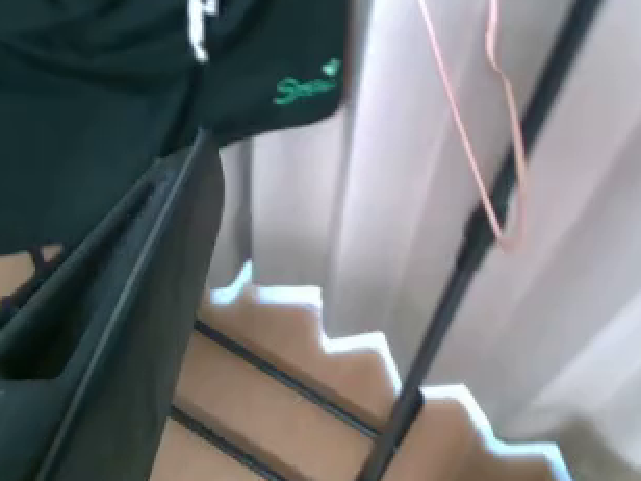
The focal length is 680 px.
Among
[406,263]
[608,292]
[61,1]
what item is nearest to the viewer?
[61,1]

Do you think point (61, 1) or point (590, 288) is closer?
point (61, 1)

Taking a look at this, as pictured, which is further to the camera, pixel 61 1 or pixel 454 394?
pixel 454 394

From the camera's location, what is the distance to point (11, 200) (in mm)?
778

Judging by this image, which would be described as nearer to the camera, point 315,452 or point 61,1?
point 61,1

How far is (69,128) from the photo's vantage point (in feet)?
2.504

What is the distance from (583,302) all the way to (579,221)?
135mm

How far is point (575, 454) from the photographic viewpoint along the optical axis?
127.9 centimetres

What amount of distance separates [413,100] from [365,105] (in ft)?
0.211

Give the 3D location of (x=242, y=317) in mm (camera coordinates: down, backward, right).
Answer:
(163, -1494, -160)

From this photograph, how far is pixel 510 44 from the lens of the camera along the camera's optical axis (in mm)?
736

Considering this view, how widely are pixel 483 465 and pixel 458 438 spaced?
0.072 metres

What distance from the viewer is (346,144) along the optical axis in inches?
38.28

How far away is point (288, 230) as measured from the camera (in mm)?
1269

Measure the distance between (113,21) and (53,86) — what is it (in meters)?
0.121

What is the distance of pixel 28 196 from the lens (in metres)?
0.784

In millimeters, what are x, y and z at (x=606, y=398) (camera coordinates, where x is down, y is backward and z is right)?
(277, -1124, 497)

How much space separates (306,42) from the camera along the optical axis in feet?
2.660

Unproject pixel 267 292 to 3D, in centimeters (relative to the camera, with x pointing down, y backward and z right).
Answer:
(10.7, -144.4, -10.4)

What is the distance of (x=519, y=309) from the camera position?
1116mm

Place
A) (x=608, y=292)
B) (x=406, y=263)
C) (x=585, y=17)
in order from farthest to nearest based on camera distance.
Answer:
(x=406, y=263) > (x=608, y=292) > (x=585, y=17)

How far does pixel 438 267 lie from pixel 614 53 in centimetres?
52.6

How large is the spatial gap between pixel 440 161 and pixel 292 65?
10.89 inches
